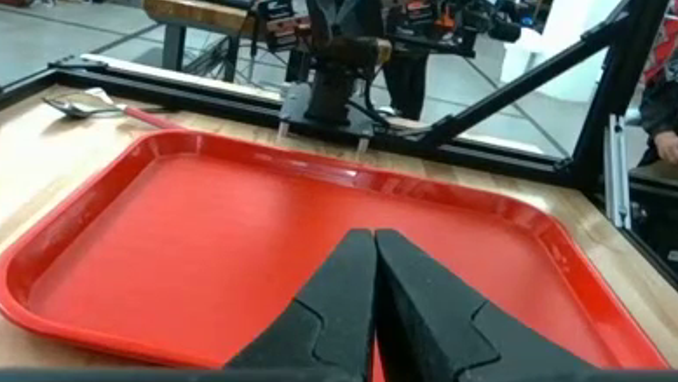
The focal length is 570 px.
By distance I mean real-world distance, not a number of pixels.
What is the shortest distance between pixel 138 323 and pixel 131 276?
0.051 metres

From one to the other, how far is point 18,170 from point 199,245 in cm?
19.9

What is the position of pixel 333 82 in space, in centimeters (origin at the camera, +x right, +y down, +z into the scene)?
(-0.7, -14.3, 73.7)

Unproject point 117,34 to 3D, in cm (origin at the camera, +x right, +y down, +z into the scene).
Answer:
(-183.0, -129.8, 454.3)

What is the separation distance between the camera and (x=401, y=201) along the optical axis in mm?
616

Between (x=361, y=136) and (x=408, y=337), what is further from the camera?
(x=361, y=136)

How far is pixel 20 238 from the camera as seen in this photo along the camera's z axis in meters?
0.374

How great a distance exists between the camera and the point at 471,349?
0.064 metres

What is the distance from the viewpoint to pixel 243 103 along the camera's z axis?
77.9 centimetres

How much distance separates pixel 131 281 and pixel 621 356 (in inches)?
14.01

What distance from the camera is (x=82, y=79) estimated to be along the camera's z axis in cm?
73.9

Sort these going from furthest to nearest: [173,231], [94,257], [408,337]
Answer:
[173,231]
[94,257]
[408,337]

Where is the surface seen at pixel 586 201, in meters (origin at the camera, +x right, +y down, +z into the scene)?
(0.324, 0.013, 0.747)

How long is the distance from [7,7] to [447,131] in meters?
5.120

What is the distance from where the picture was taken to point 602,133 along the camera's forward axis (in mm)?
756

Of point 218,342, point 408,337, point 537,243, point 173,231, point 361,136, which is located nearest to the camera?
point 408,337

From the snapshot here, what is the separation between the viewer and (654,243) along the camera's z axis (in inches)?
31.82

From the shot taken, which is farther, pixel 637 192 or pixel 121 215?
pixel 637 192

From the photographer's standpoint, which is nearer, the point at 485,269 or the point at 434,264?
the point at 434,264

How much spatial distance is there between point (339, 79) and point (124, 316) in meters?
0.461

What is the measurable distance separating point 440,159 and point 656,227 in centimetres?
32.2

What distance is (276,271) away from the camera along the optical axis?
1.450ft

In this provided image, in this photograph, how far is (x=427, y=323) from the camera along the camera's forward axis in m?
0.071
